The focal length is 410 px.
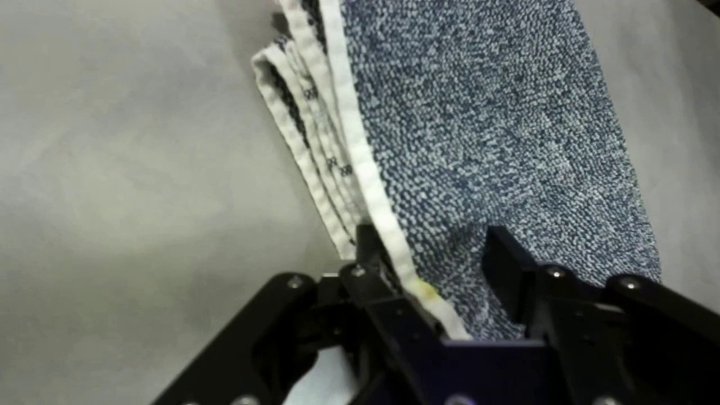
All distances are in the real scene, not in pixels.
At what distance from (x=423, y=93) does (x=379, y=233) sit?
0.201ft

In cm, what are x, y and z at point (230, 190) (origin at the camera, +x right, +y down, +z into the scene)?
(-4.8, -0.6, 15.3)

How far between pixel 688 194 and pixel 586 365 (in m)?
0.46

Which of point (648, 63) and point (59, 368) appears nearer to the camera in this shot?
point (59, 368)

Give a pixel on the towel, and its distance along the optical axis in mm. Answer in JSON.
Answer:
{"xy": [494, 124], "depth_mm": 187}

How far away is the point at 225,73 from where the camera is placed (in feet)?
0.52

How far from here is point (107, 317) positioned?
127mm

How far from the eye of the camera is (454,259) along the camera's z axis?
15.9 centimetres

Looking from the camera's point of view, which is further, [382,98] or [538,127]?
[538,127]

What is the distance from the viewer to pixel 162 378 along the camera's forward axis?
134 millimetres

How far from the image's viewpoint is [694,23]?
1.767ft

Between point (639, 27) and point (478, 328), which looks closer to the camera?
point (478, 328)

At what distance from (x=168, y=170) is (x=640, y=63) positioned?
0.45 m

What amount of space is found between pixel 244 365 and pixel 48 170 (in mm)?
88

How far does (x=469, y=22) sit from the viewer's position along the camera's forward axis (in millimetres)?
184

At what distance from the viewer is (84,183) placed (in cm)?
12.7

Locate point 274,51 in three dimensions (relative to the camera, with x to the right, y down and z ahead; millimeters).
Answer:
(-30, -55, 148)

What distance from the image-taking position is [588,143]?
0.724ft
